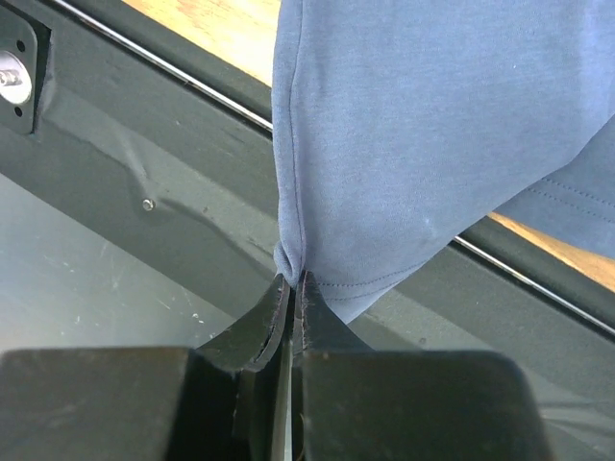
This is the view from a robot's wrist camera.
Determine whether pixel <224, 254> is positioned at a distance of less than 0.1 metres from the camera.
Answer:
Nope.
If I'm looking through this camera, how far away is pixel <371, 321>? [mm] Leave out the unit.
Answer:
229
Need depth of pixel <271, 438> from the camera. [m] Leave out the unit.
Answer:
0.069
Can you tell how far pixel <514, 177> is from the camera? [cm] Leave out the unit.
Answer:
16.5
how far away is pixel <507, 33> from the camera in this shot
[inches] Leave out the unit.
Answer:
5.7
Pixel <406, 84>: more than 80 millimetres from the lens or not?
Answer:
Yep.
